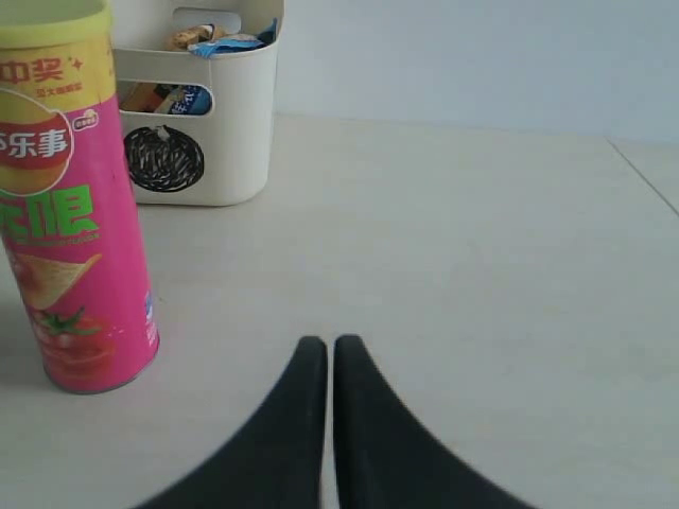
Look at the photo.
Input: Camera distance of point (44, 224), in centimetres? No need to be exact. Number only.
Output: 24
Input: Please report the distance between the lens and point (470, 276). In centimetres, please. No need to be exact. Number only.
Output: 43
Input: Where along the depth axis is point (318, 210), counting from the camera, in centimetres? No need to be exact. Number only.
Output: 49
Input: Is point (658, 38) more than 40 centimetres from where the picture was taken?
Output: yep
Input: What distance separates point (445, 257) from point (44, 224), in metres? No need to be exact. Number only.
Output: 0.30
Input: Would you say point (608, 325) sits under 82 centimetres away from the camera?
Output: yep
